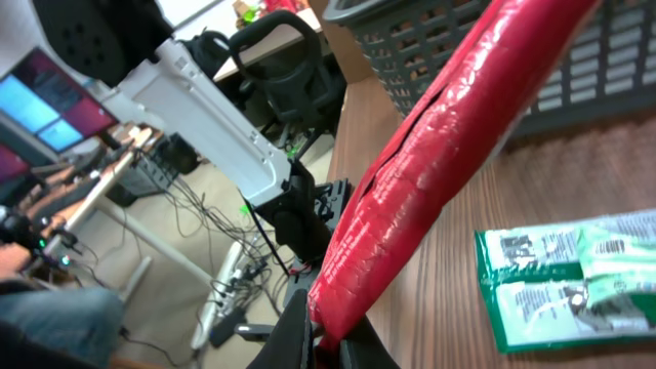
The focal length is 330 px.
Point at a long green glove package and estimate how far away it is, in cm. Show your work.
Location: (536, 287)
Edge pixels: (564, 222), (577, 345)
Size in the image = √((577 - 564)² + (345 - 222)²) = 124 px
Physical size ≈ 12.7 cm
Depth = focal length × physical size / size in the image = 330 × 12.7 / 124 = 33.8 cm
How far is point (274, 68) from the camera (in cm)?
197.6
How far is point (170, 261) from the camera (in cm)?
238.1
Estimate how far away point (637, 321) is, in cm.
28.0
